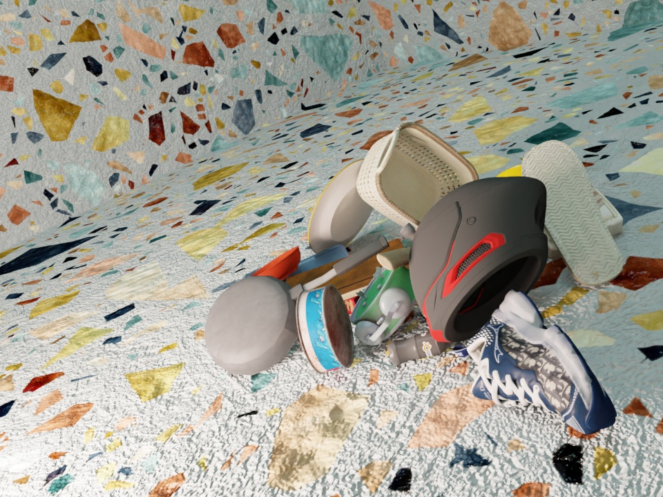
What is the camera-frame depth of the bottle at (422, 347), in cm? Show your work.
Edge pixels: (389, 359), (449, 343)
Real span across the view ≈ 9.1 cm
Span in pixels = sqrt((449 - 389)^2 + (359 - 343)^2) = 62 px
Focal length ≈ 630 px
Distance from the camera = focal length * real span / span in pixels = 630 * 9.1 / 62 = 92.5 cm
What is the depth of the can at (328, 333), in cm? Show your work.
Edge pixels: (315, 288), (335, 369)
Real span across the view ≈ 12.7 cm
Span in pixels = sqrt((335 - 315)^2 + (369 - 288)^2) = 83 px
Distance from the camera = focal length * real span / span in pixels = 630 * 12.7 / 83 = 96.4 cm
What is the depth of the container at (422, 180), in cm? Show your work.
Edge pixels: (372, 207), (448, 144)
Real span across the view ≈ 20.1 cm
Span in pixels = sqrt((448 - 372)^2 + (207 - 144)^2) = 99 px
Distance from the camera = focal length * real span / span in pixels = 630 * 20.1 / 99 = 127.9 cm
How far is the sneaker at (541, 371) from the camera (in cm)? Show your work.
Edge pixels: (493, 313), (609, 427)
Real span across the view ≈ 19.8 cm
Span in pixels = sqrt((609 - 493)^2 + (427 - 313)^2) = 163 px
Distance from the camera = focal length * real span / span in pixels = 630 * 19.8 / 163 = 76.5 cm
